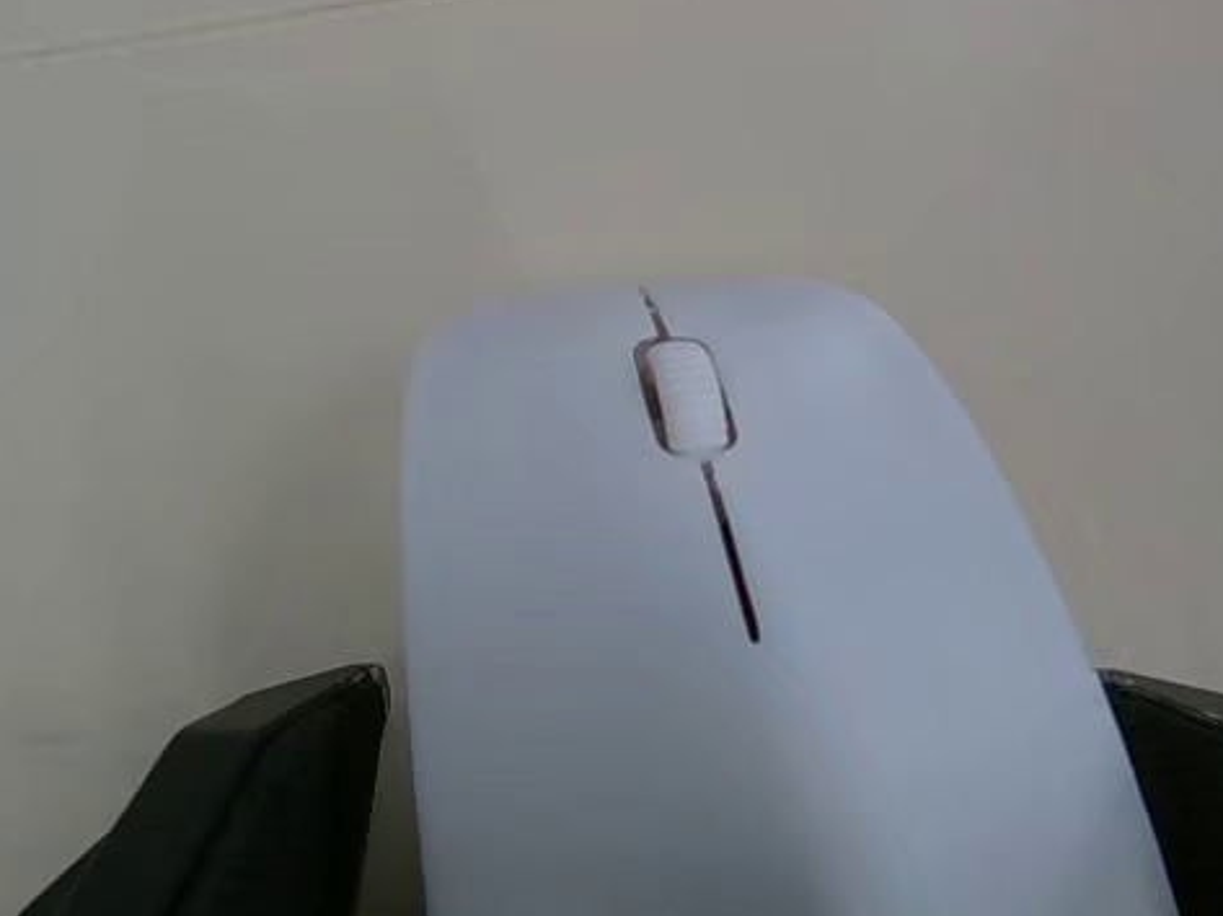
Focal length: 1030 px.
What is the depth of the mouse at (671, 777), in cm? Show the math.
Real size ~ 5.4 cm
Endpoints: (419, 798), (1118, 740)
Size in the image = sqrt((1118 - 419)**2 + (798 - 740)**2) = 701 px
Distance from the camera = focal length * real size / size in the image = 1030 * 5.4 / 701 = 7.9 cm
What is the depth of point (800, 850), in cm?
6.9
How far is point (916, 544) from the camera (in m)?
0.087
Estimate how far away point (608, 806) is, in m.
0.073
